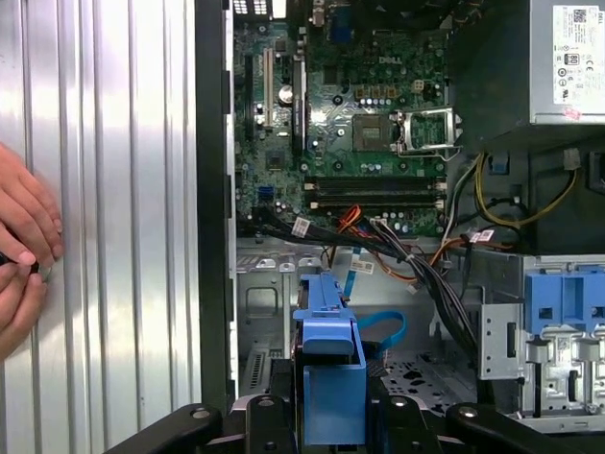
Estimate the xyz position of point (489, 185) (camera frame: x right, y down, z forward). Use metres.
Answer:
(0.222, -0.049, 0.453)

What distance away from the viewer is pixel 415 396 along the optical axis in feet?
1.184

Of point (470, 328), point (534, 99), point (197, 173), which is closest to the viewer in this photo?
point (197, 173)

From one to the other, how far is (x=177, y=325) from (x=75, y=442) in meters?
0.185

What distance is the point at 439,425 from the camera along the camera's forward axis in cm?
11.1

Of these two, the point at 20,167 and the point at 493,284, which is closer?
the point at 493,284

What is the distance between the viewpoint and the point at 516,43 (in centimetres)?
31.9

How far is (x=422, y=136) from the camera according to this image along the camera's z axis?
43.7 cm

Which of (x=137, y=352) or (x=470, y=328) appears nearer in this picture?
(x=470, y=328)

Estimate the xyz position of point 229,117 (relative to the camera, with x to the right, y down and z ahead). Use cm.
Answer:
(-5.4, -8.0, 27.9)

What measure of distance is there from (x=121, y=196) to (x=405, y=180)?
328 millimetres

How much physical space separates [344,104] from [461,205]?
182 millimetres

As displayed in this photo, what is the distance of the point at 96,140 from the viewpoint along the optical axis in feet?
1.439

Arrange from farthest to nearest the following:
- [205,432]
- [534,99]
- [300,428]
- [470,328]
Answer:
[470,328] → [534,99] → [300,428] → [205,432]

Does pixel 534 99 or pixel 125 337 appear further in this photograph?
pixel 125 337

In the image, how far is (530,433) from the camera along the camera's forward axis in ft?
0.321

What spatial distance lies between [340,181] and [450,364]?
0.242 meters

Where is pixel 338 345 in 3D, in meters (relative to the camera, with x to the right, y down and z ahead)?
(0.012, 0.040, 0.128)

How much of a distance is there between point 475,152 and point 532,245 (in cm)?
12.7

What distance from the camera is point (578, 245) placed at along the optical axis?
38.2 centimetres

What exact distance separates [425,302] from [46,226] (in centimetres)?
44.2

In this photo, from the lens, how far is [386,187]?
0.430 metres

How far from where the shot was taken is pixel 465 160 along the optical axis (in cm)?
44.9
